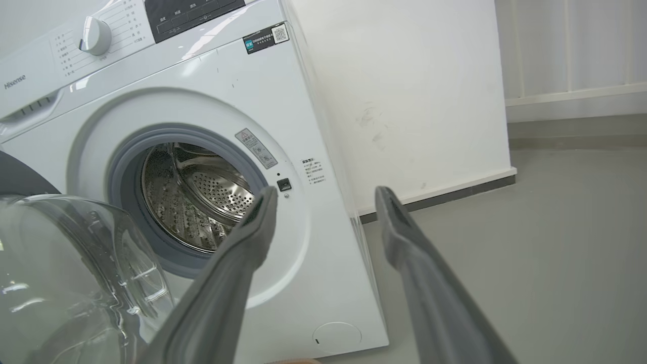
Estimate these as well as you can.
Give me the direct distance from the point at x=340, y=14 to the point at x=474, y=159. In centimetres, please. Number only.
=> 76.3
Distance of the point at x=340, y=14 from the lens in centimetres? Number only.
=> 86.0
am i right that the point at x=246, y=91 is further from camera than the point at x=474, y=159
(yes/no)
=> no
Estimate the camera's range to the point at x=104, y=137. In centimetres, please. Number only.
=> 45.9
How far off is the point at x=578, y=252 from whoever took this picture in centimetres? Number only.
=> 66.1
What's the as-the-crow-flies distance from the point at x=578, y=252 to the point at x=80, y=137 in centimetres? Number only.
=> 122.0
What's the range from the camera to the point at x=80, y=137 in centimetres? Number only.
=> 45.2
